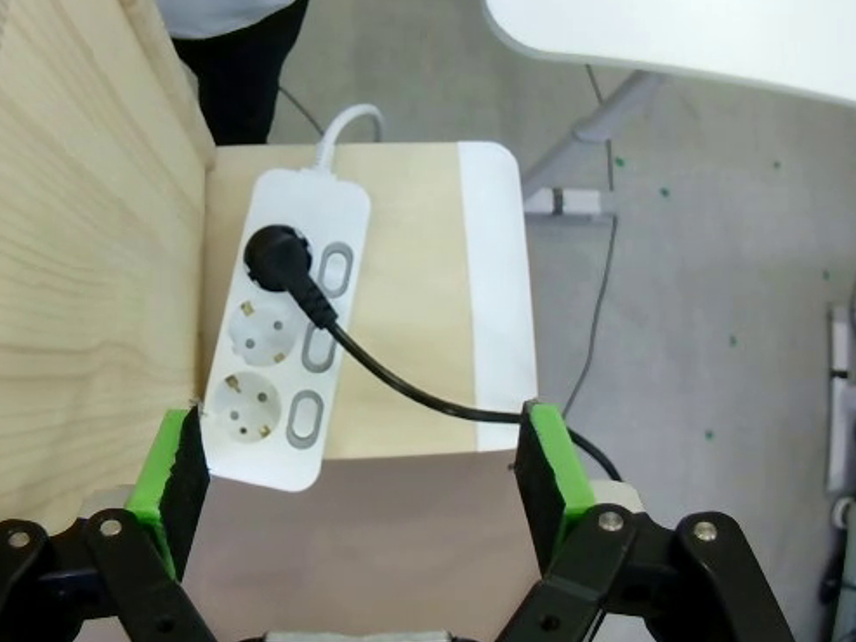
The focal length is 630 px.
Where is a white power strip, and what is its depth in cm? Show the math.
Location: (276, 365)
Endpoints: (252, 483), (315, 170)
Apparent size = √((315 − 252)² + (483 − 170)²) = 319 px
True size ≈ 17.7 cm
Distance = focal length × true size / apparent size = 630 × 17.7 / 319 = 35.0 cm
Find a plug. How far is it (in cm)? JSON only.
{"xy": [276, 252], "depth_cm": 31.9}
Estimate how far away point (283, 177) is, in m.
0.353
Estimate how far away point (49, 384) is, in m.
0.147
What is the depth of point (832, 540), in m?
1.245
